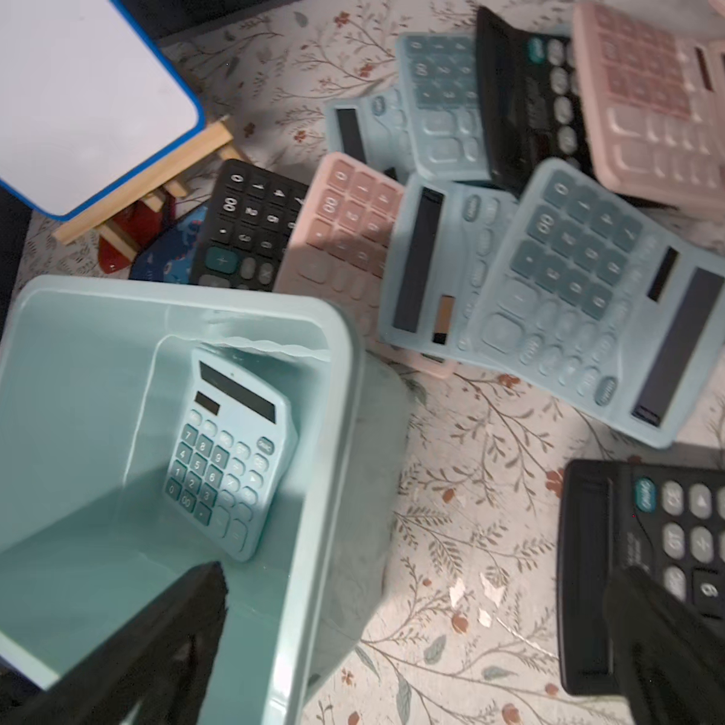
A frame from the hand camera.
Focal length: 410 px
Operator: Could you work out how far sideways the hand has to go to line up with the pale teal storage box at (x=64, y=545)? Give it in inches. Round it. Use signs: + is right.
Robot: -11
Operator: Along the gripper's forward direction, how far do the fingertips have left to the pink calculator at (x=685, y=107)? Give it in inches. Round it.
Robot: 9
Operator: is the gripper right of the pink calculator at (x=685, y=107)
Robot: No.
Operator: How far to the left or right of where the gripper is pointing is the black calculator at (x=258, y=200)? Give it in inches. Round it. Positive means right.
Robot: -5
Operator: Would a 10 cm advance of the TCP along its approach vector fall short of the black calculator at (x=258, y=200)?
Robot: Yes.
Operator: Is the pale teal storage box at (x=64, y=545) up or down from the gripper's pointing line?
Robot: down
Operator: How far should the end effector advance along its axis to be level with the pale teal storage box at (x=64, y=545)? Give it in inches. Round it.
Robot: 6
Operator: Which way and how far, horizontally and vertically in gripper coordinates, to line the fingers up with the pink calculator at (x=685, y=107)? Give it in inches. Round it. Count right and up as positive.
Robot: [6, 4]
